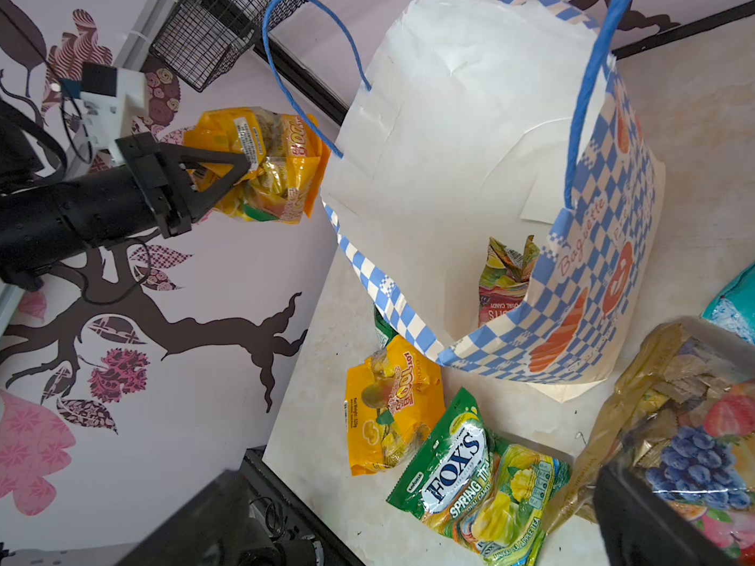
If you compare the bag at 461,138 and the green packet at 475,486, the one nearest the gripper jaws is the green packet.
Relative to the camera, the fruit-candy packet at 393,387 sits at a depth of 48cm.
From the hand's current position, the fruit-candy packet at 393,387 is to the left.
